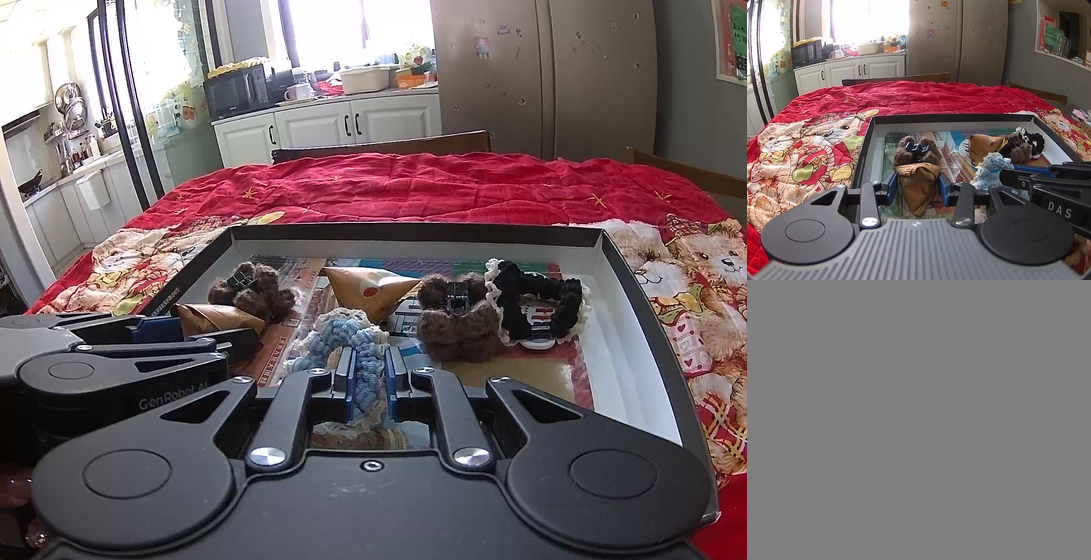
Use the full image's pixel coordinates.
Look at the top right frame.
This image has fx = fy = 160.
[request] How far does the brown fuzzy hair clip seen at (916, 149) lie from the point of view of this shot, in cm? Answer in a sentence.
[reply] Seen from the camera, the brown fuzzy hair clip seen at (916, 149) lies at a depth of 18.3 centimetres.
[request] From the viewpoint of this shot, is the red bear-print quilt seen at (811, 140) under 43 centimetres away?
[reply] Yes
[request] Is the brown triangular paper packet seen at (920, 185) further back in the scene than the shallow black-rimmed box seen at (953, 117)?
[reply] No
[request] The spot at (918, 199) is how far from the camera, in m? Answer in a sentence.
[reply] The spot at (918, 199) lies at roughly 0.142 metres from the camera.
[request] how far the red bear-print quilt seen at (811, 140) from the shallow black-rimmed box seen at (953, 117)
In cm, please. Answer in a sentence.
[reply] The red bear-print quilt seen at (811, 140) and the shallow black-rimmed box seen at (953, 117) are 26.0 centimetres apart.
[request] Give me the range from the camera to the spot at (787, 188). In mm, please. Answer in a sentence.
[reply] The spot at (787, 188) appears at a camera distance of 157 millimetres.
